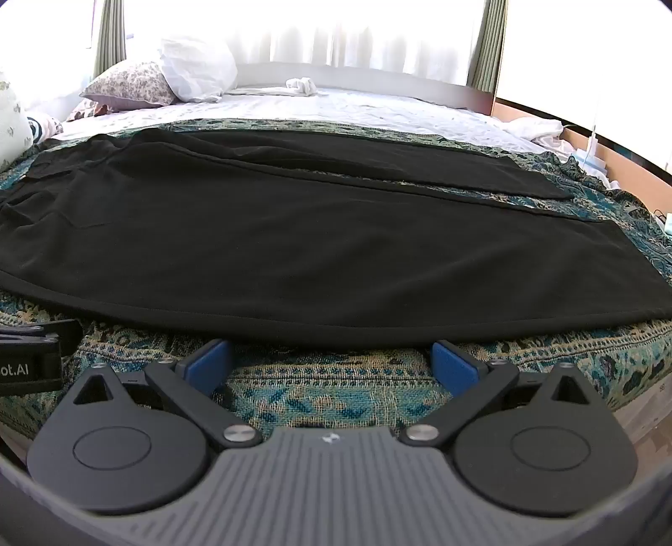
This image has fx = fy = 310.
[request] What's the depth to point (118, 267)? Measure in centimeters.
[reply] 17.6 cm.
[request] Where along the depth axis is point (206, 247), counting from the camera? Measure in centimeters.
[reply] 20.4 cm.
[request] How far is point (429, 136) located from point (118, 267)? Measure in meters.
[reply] 0.649 m.
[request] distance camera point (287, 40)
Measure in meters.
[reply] 1.341 m.
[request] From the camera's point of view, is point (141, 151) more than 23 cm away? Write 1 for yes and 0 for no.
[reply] 1
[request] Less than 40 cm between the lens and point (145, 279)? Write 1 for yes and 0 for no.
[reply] 1
